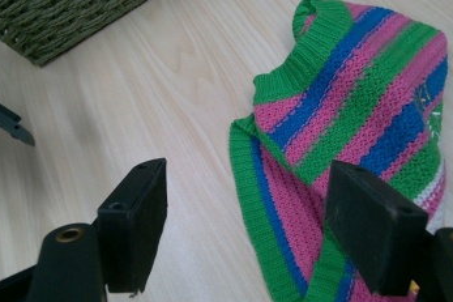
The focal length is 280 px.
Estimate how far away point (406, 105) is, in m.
0.15
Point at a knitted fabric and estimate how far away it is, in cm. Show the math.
Position in the image: (346, 111)
Endpoints: (229, 154), (442, 161)
Apparent size = sqrt((442 - 229)^2 + (161 - 154)^2) = 213 px
Real size ≈ 12.9 cm
Depth = focal length * real size / apparent size = 280 * 12.9 / 213 = 17.0 cm
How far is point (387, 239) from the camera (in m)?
0.07
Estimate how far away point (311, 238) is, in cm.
18.6
